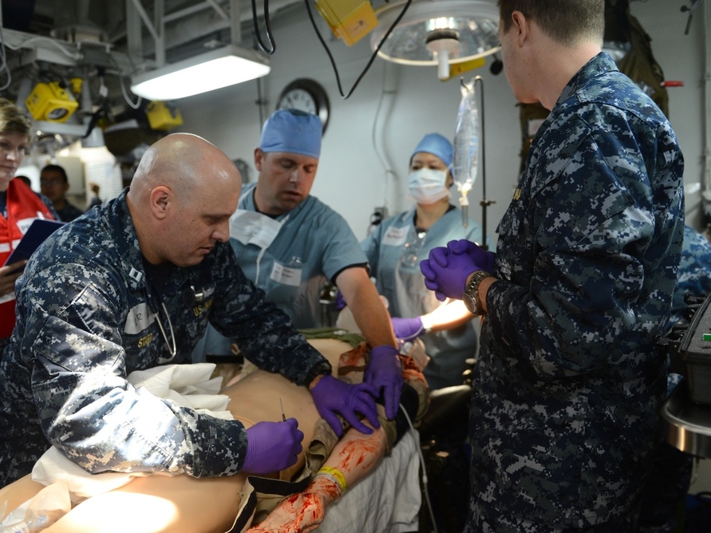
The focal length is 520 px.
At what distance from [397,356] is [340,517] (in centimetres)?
68

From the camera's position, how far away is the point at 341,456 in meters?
1.39

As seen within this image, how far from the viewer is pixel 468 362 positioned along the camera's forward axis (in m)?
2.21

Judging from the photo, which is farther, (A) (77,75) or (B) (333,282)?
(A) (77,75)

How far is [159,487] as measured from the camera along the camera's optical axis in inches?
43.0

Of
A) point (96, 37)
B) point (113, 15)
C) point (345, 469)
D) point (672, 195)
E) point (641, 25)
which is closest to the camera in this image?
point (672, 195)

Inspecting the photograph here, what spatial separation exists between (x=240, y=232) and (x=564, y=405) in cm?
152

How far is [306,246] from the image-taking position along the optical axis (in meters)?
2.25

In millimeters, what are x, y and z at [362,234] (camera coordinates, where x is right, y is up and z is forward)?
(61, 269, 4449)

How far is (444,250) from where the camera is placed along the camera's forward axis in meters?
1.51

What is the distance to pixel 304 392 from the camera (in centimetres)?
162

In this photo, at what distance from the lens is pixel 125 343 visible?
1.31 meters

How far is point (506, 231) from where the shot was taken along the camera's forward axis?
1.28 m

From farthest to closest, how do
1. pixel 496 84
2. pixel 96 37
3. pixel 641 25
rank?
1. pixel 96 37
2. pixel 496 84
3. pixel 641 25

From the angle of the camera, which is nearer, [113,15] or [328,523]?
[328,523]

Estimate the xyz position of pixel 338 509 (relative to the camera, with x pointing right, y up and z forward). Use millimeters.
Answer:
(-43, -623, 1336)

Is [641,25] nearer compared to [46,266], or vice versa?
[46,266]

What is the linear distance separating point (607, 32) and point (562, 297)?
7.20 feet

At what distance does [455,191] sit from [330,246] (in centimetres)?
182

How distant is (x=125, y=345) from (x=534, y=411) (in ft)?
3.33

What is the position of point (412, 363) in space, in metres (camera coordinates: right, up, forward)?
(0.22, -0.38, 2.02)

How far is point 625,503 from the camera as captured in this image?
123cm

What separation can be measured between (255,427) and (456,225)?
1855 mm
